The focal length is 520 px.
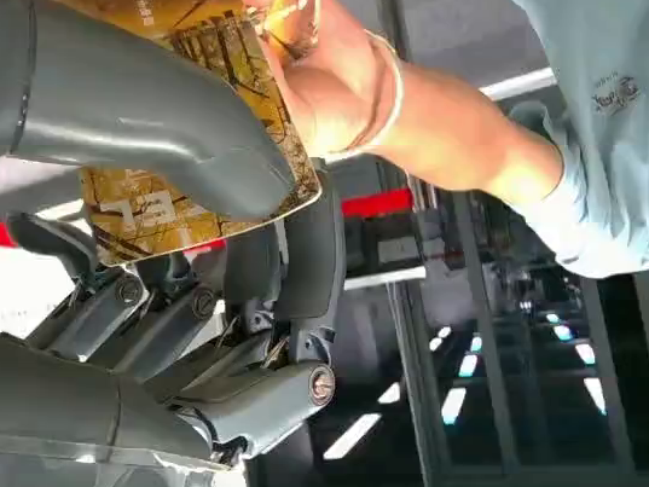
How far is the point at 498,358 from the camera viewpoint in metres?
3.473

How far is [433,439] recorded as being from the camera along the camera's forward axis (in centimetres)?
345.0

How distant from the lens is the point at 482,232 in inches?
142.08

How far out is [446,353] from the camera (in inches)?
141.15

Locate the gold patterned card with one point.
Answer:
(259, 88)

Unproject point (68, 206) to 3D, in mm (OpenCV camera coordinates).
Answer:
(-1578, -232, 3102)

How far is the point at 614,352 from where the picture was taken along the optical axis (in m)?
3.184

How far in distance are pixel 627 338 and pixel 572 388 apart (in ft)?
1.434

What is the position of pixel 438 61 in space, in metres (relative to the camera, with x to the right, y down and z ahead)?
(0.588, -0.956, 2.835)

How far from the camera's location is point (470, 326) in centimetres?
356.2

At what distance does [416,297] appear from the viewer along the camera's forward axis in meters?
3.607

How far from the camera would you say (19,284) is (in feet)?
9.506
